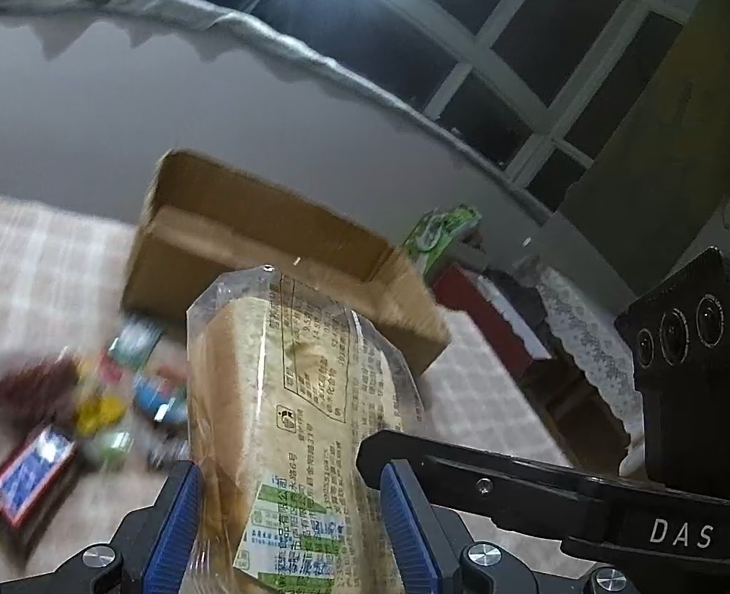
If you measured from the camera, would the point at 500,160 or the point at 466,208 be closer?
point at 466,208
If you measured from the camera, would the point at 663,454 or the point at 57,272 be closer?
point at 663,454
If you measured from the camera, would the point at 475,589 or the point at 281,584 be closer?
point at 475,589
How far into the scene is the point at 475,2, counting from the camera? I need it in cm.
153.4
